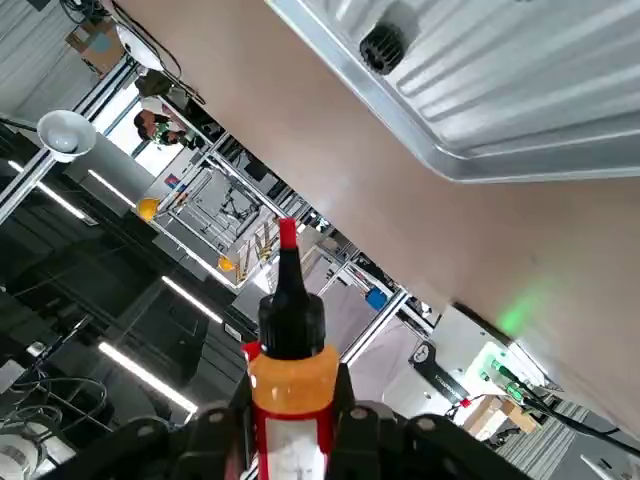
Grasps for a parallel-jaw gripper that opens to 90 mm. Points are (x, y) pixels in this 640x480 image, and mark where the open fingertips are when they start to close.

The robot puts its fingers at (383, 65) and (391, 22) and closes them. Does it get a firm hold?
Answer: Yes

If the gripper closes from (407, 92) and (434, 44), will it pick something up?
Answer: No

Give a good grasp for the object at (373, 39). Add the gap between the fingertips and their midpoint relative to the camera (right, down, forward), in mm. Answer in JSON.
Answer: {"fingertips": [[390, 75], [405, 27]], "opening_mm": 45, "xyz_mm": [39, -96, 198]}

